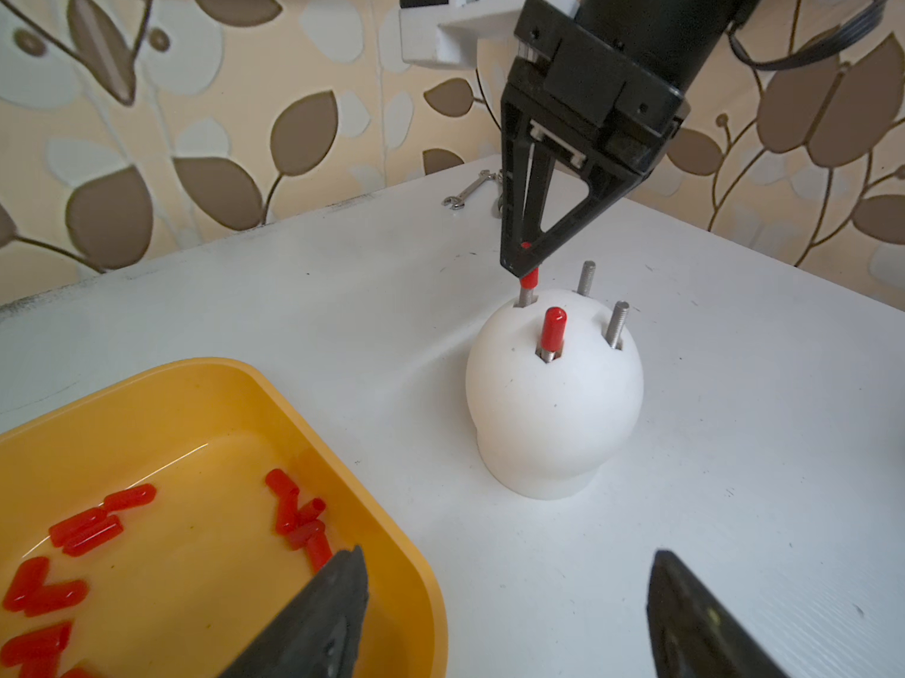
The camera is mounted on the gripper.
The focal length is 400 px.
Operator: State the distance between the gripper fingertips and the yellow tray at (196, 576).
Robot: About 0.226 m.
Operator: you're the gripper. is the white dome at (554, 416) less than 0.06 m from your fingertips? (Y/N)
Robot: N.
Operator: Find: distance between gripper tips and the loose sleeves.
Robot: About 0.277 m.
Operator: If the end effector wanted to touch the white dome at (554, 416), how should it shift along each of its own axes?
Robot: Right by 0.027 m, down by 0.049 m, forward by 0.123 m.
